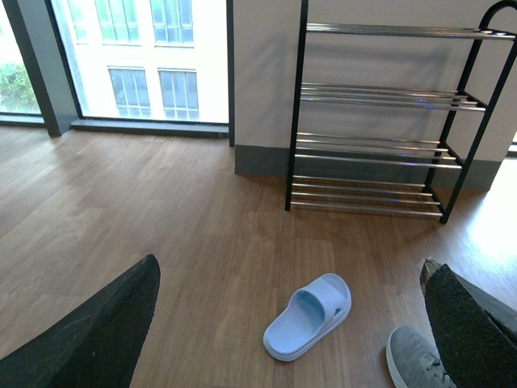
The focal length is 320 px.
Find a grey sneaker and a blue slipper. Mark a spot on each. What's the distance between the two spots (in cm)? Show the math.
Grey sneaker: pixel (412, 360), depth ≈ 56.0 cm
Blue slipper: pixel (308, 314), depth ≈ 64.9 cm
Offset in the image plane ≈ 17.5 cm
Depth offset = 64.9 - 56.0 = 8.9 cm
Distance = √(offset in the image plane² + depth offset²) = √(17.5² + 8.9²) = 19.6 cm
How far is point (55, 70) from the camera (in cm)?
146.4
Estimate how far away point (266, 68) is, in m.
0.977
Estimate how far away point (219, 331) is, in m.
0.651
